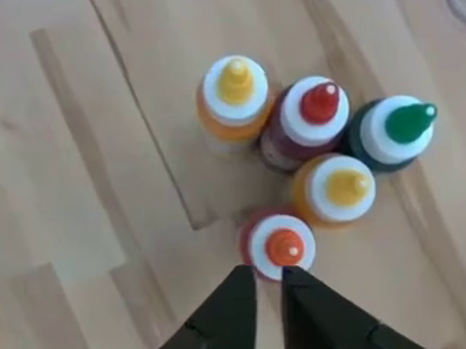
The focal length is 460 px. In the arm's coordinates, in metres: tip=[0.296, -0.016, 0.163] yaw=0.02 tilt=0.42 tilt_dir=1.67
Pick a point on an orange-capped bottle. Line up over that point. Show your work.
Orange-capped bottle: at (283, 247)
Spot straight below the gripper: (259, 260)
Offset right in the picture ≈ 0.007 m
Offset up in the picture ≈ 0.010 m
Picture right, in the arm's axes = (cos(yaw), sin(yaw)) = (cos(0.02), sin(0.02)) = (1.000, 0.020)
Picture up, in the arm's axes = (-sin(yaw), cos(yaw)) = (-0.020, 1.000)
Move = offset right × picture right + offset up × picture up = 0.007 × (1.000, 0.020) + 0.010 × (-0.020, 1.000) = (0.007, 0.010) m
New position = tip + move = (0.296, -0.016) + (0.007, 0.010) = (0.303, -0.006) m
Length of the move = √(0.007² + 0.010²) = 0.012 m
Already lined up (within 0.02 m)? 0.012 < 0.02, so yes
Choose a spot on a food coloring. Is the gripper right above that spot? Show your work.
Food coloring: at (312, 144)
Spot straight below the gripper: (259, 260)
Offset right in the picture ≈ 0.021 m
Offset up in the picture ≈ 0.054 m
Picture right, in the arm's axes = (cos(yaw), sin(yaw)) = (cos(0.02), sin(0.02)) = (1.000, 0.020)
Picture up, in the arm's axes = (-sin(yaw), cos(yaw)) = (-0.020, 1.000)
Move = offset right × picture right + offset up × picture up = 0.021 × (1.000, 0.020) + 0.054 × (-0.020, 1.000) = (0.020, 0.054) m
New position = tip + move = (0.296, -0.016) + (0.020, 0.054) = (0.316, 0.038) m
Length of the move = √(0.020² + 0.054²) = 0.058 m
Lined up (within 0.02 m)? 0.058 ≥ 0.02, so no
